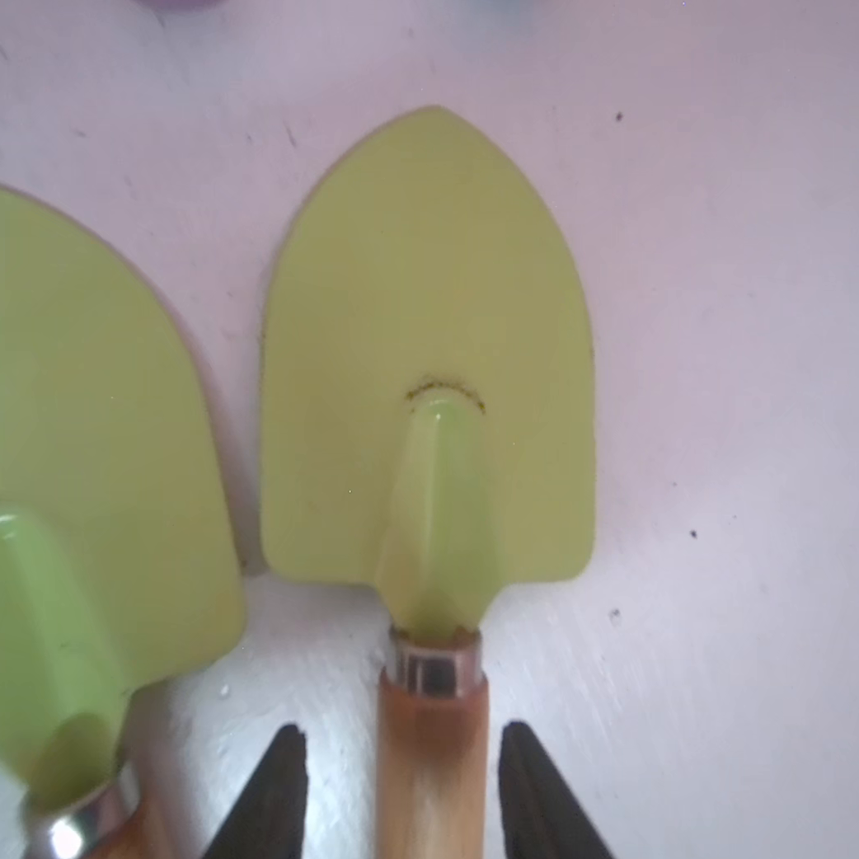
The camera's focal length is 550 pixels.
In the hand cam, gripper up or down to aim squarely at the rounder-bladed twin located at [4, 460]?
Up
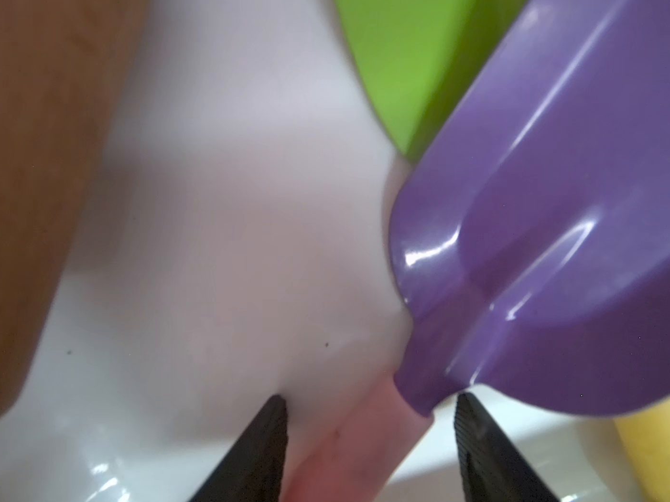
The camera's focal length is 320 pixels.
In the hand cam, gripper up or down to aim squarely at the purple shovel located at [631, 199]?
Up
